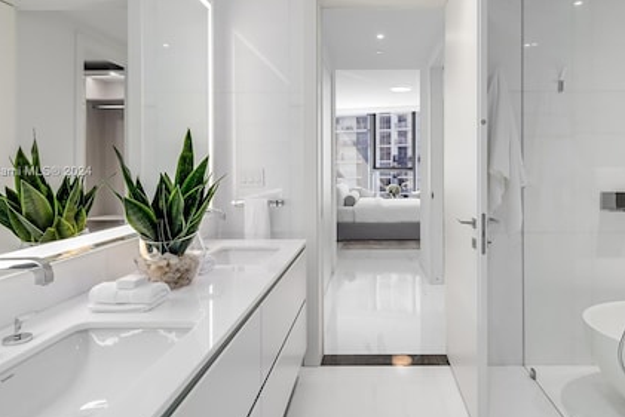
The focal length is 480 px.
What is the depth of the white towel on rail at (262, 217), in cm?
270.1
